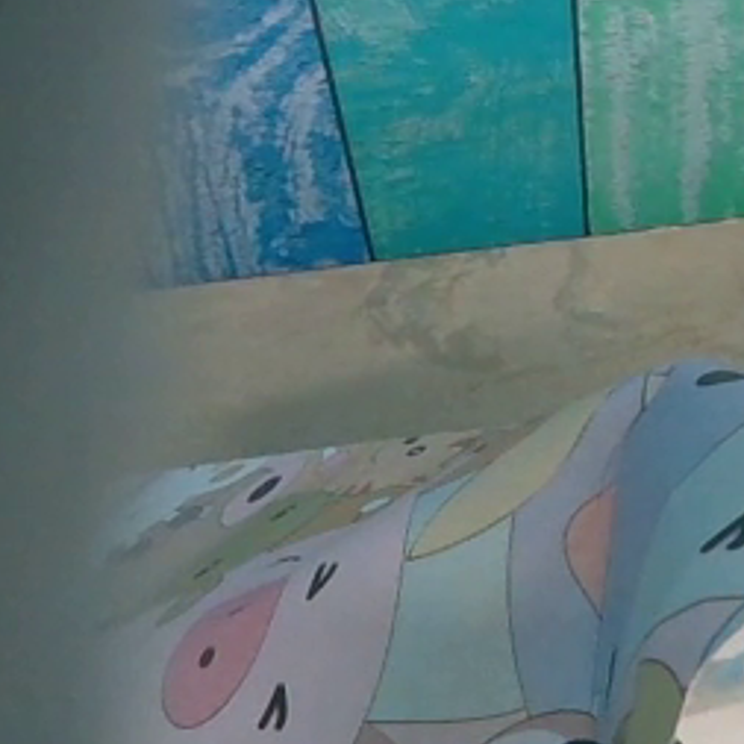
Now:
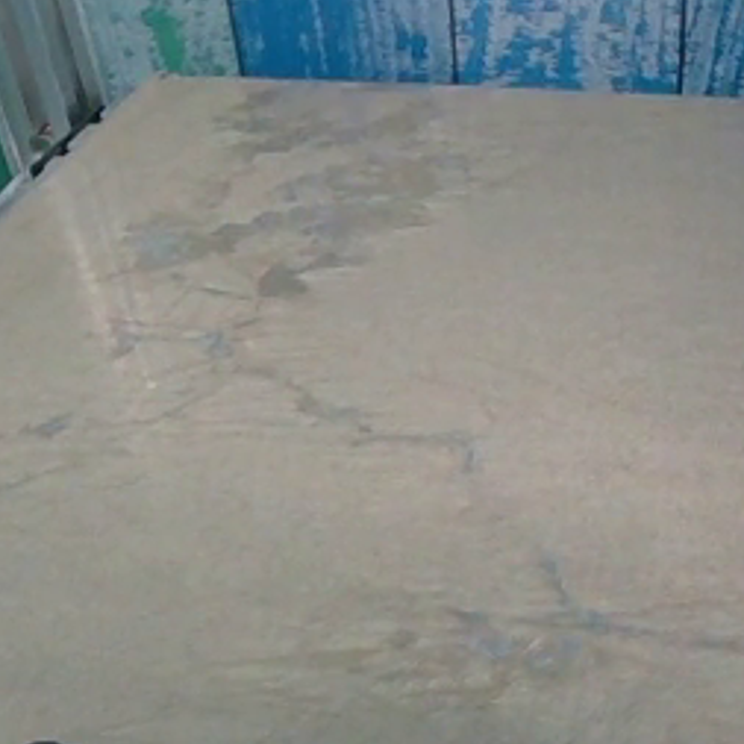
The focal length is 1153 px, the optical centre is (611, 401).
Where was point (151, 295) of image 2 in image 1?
out of view
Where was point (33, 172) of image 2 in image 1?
out of view
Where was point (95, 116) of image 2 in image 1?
out of view
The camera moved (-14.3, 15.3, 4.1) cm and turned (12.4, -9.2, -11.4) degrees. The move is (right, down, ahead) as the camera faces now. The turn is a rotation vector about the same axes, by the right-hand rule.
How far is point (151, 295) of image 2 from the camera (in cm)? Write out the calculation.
Same point in image 1: out of view, so can't triangulate
Depth ≈ 35.0 cm
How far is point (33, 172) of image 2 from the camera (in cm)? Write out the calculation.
Same point in image 1: out of view, so can't triangulate
Depth ≈ 45.7 cm
